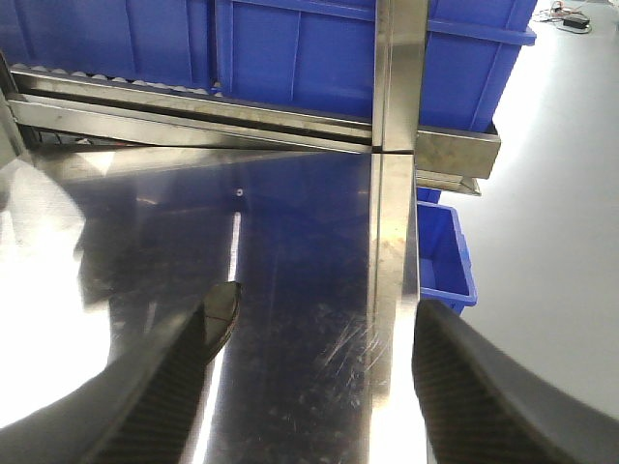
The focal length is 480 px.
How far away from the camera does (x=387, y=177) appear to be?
0.640m

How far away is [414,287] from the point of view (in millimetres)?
469

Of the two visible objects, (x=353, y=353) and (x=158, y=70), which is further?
(x=158, y=70)

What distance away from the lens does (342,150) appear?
2.356 feet

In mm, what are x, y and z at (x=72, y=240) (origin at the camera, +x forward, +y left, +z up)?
(551, 272, -27)

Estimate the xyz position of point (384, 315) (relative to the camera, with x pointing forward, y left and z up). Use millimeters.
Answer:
(440, -69, -92)

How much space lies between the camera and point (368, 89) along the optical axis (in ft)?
2.427

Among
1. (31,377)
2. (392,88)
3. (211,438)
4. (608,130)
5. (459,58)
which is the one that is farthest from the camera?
(608,130)

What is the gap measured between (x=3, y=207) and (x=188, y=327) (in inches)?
24.52

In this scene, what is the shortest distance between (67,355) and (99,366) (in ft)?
0.117

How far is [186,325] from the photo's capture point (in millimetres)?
105

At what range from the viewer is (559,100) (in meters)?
2.611

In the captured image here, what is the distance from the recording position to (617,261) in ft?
5.302

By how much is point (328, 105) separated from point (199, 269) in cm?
38.1

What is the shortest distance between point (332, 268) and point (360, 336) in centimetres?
9.6

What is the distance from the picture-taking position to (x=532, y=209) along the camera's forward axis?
1765 millimetres

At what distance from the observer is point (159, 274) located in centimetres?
50.0

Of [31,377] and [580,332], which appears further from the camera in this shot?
[580,332]

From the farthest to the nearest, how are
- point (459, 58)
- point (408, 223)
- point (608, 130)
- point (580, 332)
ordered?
point (608, 130) → point (580, 332) → point (459, 58) → point (408, 223)

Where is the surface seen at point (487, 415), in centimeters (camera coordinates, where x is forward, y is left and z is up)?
(7.8, -2.9, -3.2)

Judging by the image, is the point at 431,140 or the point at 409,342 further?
the point at 431,140

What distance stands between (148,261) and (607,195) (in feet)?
6.531

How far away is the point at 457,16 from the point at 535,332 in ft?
3.221
